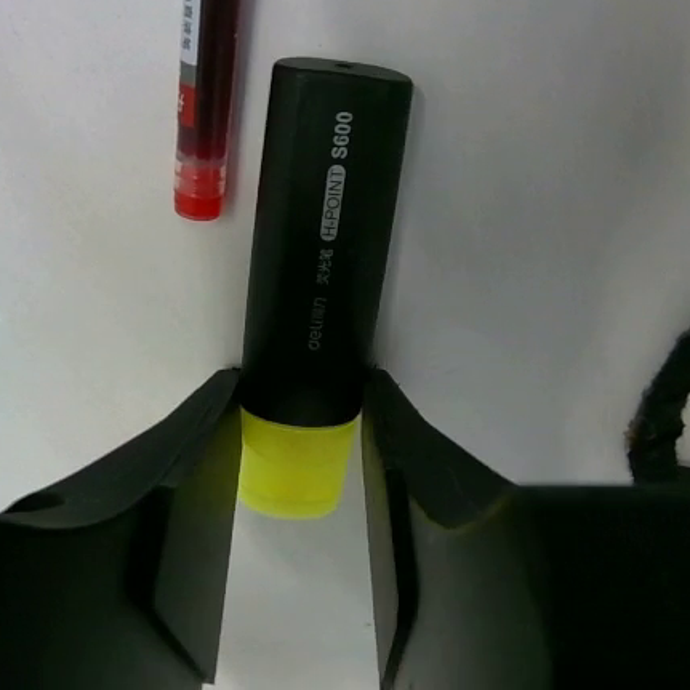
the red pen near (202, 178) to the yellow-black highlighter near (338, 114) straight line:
2.9 centimetres
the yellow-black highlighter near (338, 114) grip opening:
2.6 centimetres
